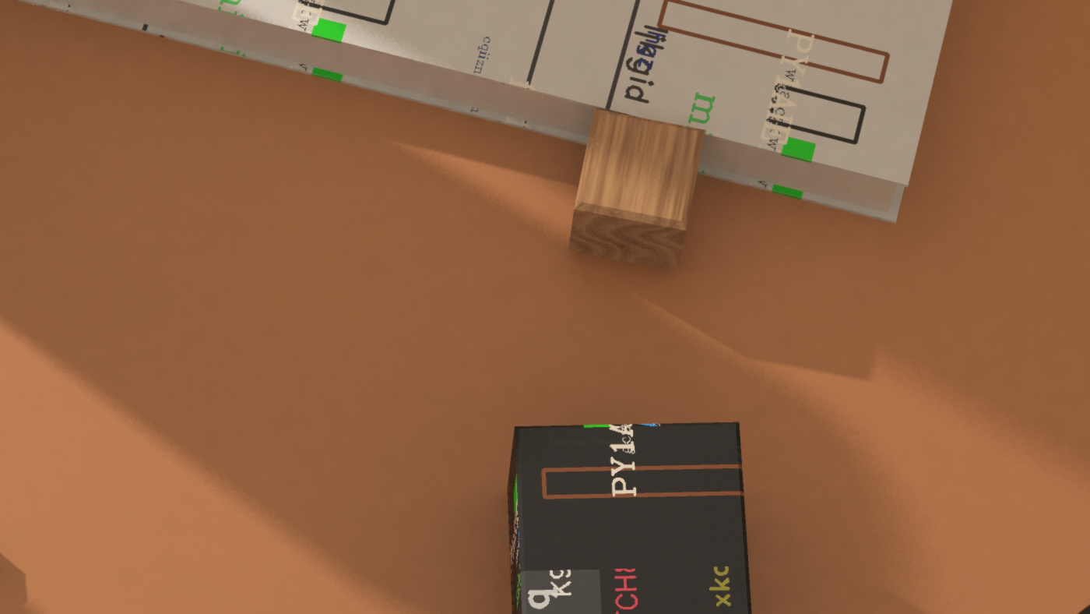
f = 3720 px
The block @ (636, 190) is at a depth of 74.2 centimetres.
Measured point to point, the block @ (636, 190) and the point at (701, 86) are 2.9 centimetres apart.
The camera sees the point at (395, 134) at a depth of 76.9 centimetres.
The depth of the point at (163, 72) is 77.2 centimetres.
The camera is separated from the point at (926, 280) by 76.2 centimetres.
Measured point to point, the point at (840, 91) and the point at (926, 280) are 4.3 centimetres apart.
From the lens, the point at (840, 91) is about 75.7 centimetres away.
The image puts the point at (813, 449) at a depth of 74.6 centimetres.
